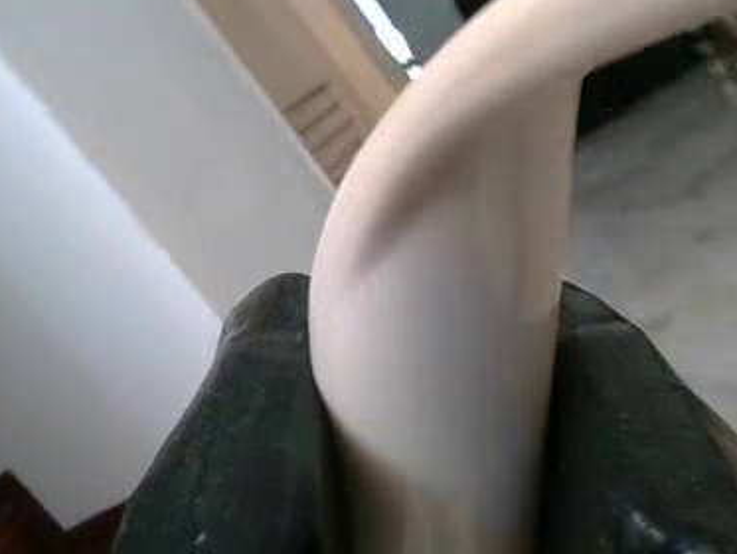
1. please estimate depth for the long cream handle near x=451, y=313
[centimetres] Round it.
The long cream handle near x=451, y=313 is at a depth of 6 centimetres.
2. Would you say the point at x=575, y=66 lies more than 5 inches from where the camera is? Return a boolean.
False
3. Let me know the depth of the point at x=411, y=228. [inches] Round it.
The z-distance from the camera to the point at x=411, y=228 is 2 inches.
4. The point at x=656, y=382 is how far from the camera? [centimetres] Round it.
In camera coordinates, the point at x=656, y=382 has a depth of 7 centimetres.
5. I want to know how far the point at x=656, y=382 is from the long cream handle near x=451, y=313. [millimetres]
Going straight from the point at x=656, y=382 to the long cream handle near x=451, y=313 covers 23 millimetres.
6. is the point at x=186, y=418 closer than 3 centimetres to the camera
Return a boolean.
False
